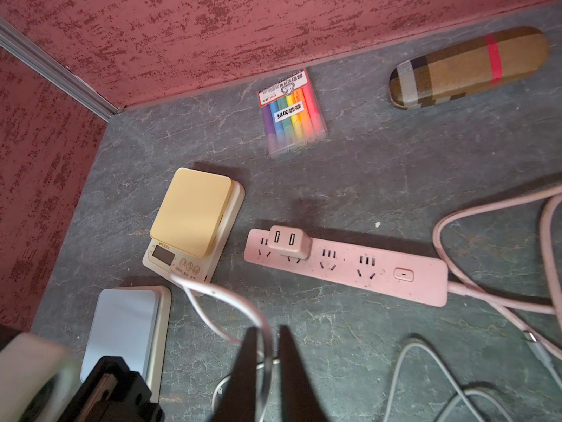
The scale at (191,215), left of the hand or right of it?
Left
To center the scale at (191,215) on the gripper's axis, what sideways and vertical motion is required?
4.7in to the left / 3.6in down
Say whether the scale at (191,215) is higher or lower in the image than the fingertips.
Higher
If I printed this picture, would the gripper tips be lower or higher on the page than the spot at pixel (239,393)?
Higher
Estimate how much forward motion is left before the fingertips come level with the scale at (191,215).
10.7in
